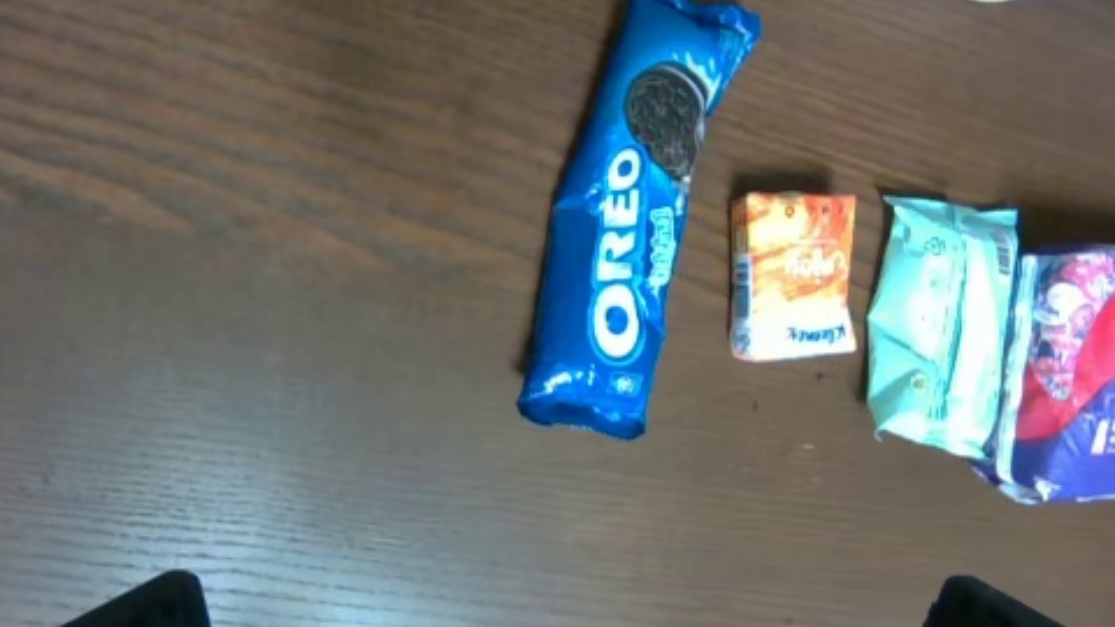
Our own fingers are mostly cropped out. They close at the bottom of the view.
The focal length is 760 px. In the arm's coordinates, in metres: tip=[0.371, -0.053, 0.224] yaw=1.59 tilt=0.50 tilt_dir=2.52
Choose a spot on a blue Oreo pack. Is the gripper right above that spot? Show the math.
Blue Oreo pack: pixel (684, 45)
Where the gripper would land: (389, 398)
Error right in the picture ≈ 0.116 m
Error up in the picture ≈ 0.146 m
Picture right, in the arm's axes = (cos(yaw), sin(yaw)) = (cos(1.59), sin(1.59)) = (-0.019, 1.000)
Picture up, in the arm's axes = (-sin(yaw), cos(yaw)) = (-1.000, -0.019)
Move = error right * picture right + error up * picture up = 0.116 * (-0.019, 1.000) + 0.146 * (-1.000, -0.019) = (-0.148, 0.113) m
Goal = tip + move = (0.371, -0.053) + (-0.148, 0.113) = (0.223, 0.060) m
Distance to move = sqrt((-0.148)^2 + 0.113^2) = 0.186 m
Lined up (within 0.02 m)? 0.186 >= 0.02, so no
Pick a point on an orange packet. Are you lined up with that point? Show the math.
Orange packet: pixel (793, 228)
Where the gripper would land: (389, 398)
Error right in the picture ≈ 0.170 m
Error up in the picture ≈ 0.074 m
Picture right, in the arm's axes = (cos(yaw), sin(yaw)) = (cos(1.59), sin(1.59)) = (-0.019, 1.000)
Picture up, in the arm's axes = (-sin(yaw), cos(yaw)) = (-1.000, -0.019)
Move = error right * picture right + error up * picture up = 0.170 * (-0.019, 1.000) + 0.074 * (-1.000, -0.019) = (-0.077, 0.169) m
Goal = tip + move = (0.371, -0.053) + (-0.077, 0.169) = (0.294, 0.116) m
Distance to move = sqrt((-0.077)^2 + 0.169^2) = 0.186 m
Lined up (within 0.02 m)? 0.186 >= 0.02, so no
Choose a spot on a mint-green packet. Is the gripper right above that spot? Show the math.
Mint-green packet: pixel (937, 316)
Where the gripper would land: (389, 398)
Error right in the picture ≈ 0.254 m
Error up in the picture ≈ 0.035 m
Picture right, in the arm's axes = (cos(yaw), sin(yaw)) = (cos(1.59), sin(1.59)) = (-0.019, 1.000)
Picture up, in the arm's axes = (-sin(yaw), cos(yaw)) = (-1.000, -0.019)
Move = error right * picture right + error up * picture up = 0.254 * (-0.019, 1.000) + 0.035 * (-1.000, -0.019) = (-0.040, 0.253) m
Goal = tip + move = (0.371, -0.053) + (-0.040, 0.253) = (0.331, 0.200) m
Distance to move = sqrt((-0.040)^2 + 0.253^2) = 0.256 m
Lined up (within 0.02 m)? 0.256 >= 0.02, so no
